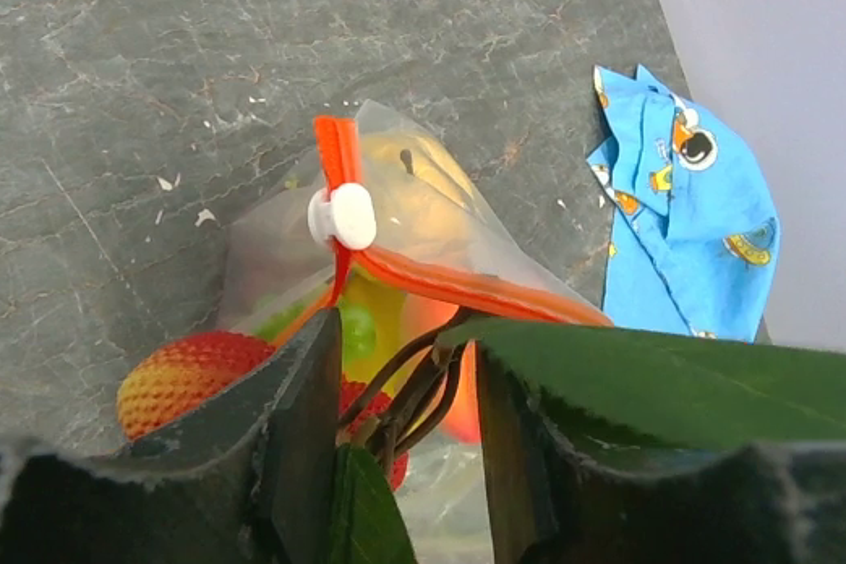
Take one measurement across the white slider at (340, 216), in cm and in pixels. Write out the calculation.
Physical size ~ 1.3 cm
Endpoints: (335, 189), (347, 246)
Apparent size = sqrt((347 - 335)**2 + (246 - 189)**2) = 58 px
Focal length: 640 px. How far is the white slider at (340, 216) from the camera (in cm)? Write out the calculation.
Distance from the camera = focal length * physical size / apparent size = 640 * 1.3 / 58 = 14.3 cm
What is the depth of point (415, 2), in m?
0.446
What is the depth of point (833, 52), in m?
0.551
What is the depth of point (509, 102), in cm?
47.4
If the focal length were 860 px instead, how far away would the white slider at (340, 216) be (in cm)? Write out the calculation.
Distance from the camera = focal length * physical size / apparent size = 860 * 1.3 / 58 = 19.3 cm
